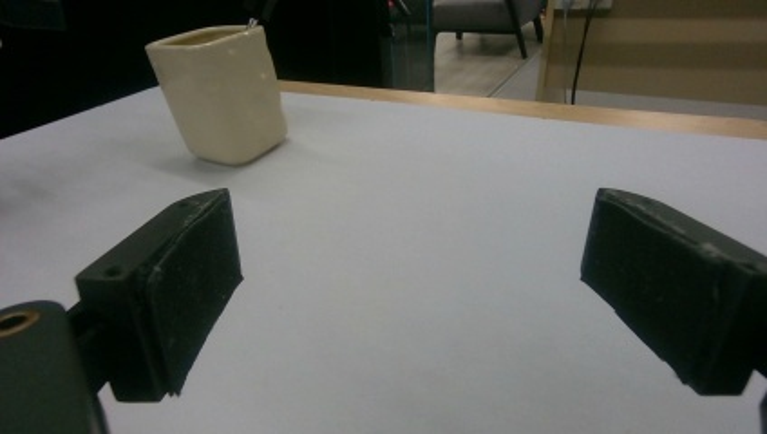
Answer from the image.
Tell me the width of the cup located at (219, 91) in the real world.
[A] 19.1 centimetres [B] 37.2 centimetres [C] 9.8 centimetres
C
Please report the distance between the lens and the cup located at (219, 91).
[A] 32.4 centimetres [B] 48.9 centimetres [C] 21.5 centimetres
A
